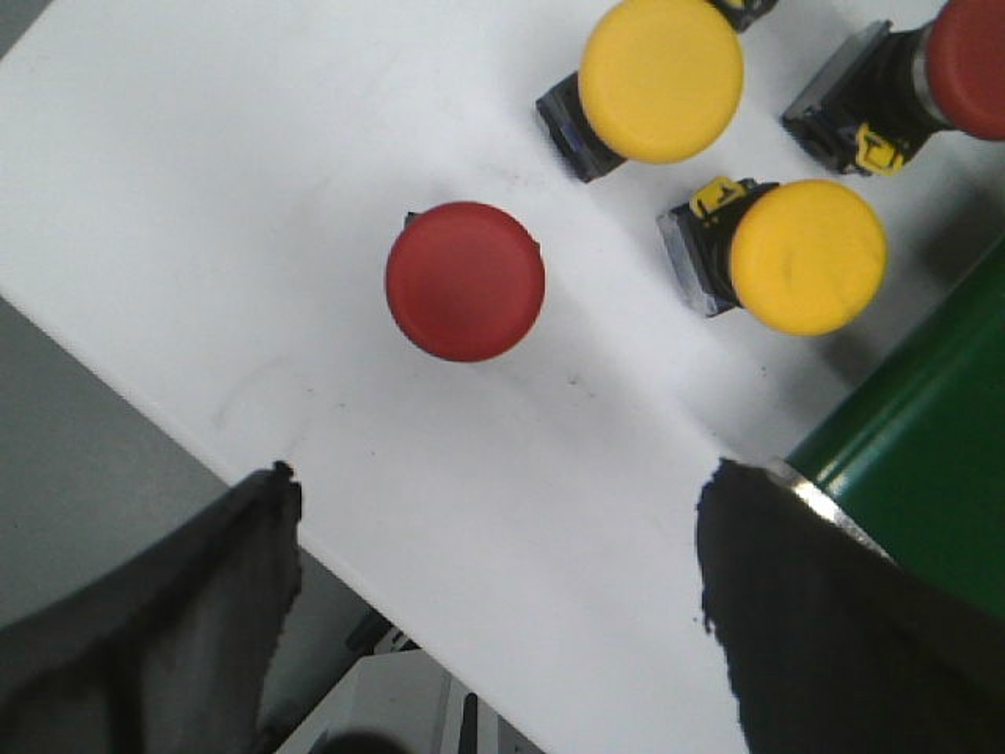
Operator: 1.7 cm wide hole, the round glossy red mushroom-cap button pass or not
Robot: no
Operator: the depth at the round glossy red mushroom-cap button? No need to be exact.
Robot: 18 cm
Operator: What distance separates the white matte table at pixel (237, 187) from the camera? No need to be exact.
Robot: 25 cm
